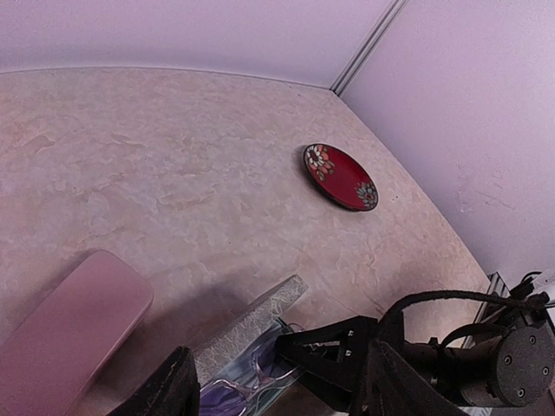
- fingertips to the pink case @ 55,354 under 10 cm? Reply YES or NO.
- NO
